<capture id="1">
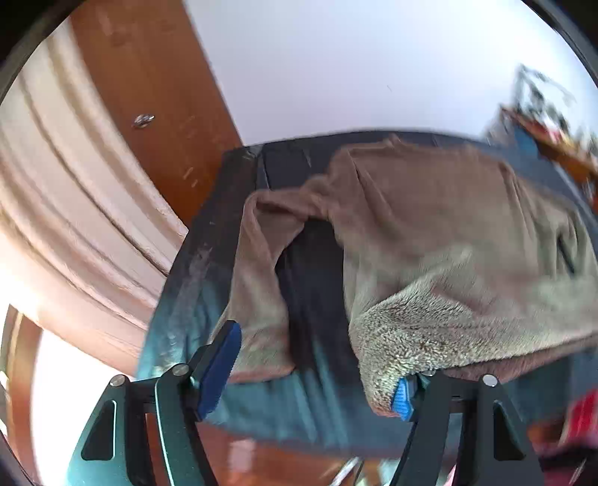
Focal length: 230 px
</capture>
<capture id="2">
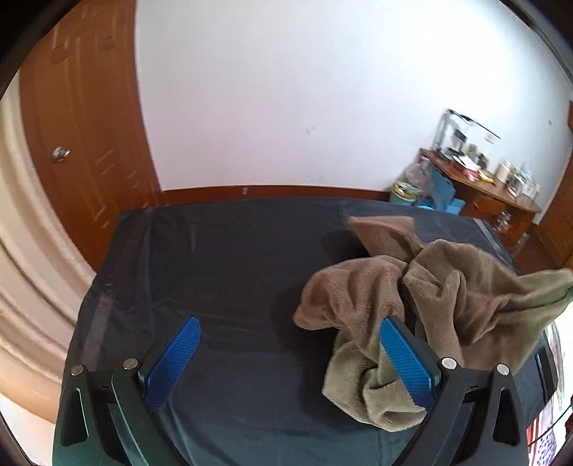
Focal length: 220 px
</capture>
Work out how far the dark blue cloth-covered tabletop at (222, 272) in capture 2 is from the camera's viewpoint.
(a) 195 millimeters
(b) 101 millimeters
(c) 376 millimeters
(c)
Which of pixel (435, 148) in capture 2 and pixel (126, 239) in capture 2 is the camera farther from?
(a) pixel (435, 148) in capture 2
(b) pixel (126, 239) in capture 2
(a)
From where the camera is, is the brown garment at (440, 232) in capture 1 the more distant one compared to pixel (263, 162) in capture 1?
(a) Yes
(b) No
(b)
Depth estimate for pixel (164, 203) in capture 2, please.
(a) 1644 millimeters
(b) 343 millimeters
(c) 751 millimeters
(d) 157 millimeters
(a)
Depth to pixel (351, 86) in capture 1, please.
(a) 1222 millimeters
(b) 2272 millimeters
(a)
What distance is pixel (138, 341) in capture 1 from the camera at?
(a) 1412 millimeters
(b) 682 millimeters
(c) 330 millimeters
(b)
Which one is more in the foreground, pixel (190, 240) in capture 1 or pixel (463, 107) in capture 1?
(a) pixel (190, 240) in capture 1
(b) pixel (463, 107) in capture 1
(a)
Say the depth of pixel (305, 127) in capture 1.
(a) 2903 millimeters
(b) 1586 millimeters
(b)
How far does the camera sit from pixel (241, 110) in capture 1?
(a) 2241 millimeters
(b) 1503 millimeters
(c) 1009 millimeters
(b)
